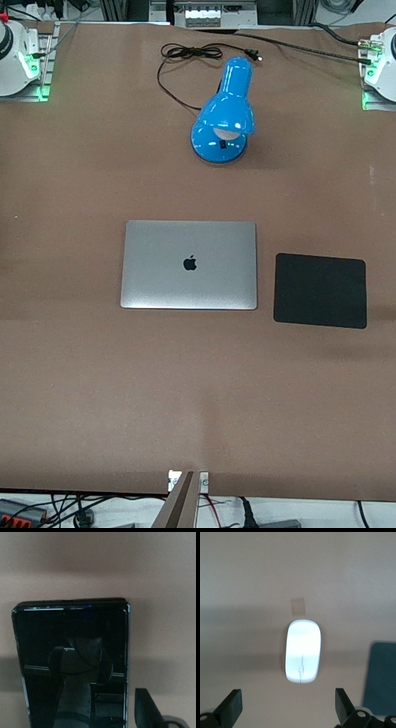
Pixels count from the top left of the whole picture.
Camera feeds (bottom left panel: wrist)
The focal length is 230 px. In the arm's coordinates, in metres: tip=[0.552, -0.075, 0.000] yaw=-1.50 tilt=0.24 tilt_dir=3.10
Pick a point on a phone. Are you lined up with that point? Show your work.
Phone: pixel (72, 671)
Going straight down, the gripper lands at: (68, 693)
Gap right in the image ≈ 0.005 m
Gap up in the image ≈ 0.023 m
Image right, in the arm's axes = (cos(yaw), sin(yaw)) = (cos(-1.50), sin(-1.50)) = (0.071, -0.997)
Image up, in the arm's axes = (-sin(yaw), cos(yaw)) = (0.997, 0.071)
Move = gap right × image right + gap up × image up = 0.005 × (0.071, -0.997) + 0.023 × (0.997, 0.071) = (0.023, -0.003) m
Goal = tip + move = (0.552, -0.075) + (0.023, -0.003) = (0.575, -0.078) m
Distance to move = √(0.023² + (-0.003)²) = 0.023 m
Lined up (within 0.02 m)? 0.023 ≥ 0.02, so no
